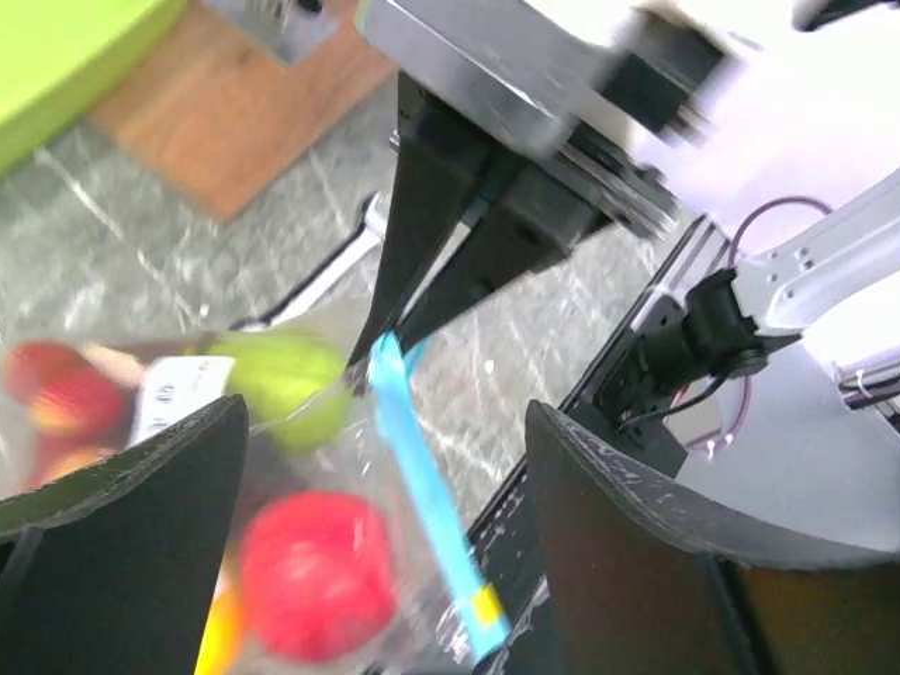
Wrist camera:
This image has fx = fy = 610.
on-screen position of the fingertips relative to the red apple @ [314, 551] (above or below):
Above
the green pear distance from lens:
29.7 cm
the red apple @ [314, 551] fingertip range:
13.7 cm
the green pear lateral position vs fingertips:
Left by 5.5 cm
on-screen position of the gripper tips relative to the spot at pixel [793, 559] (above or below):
Above
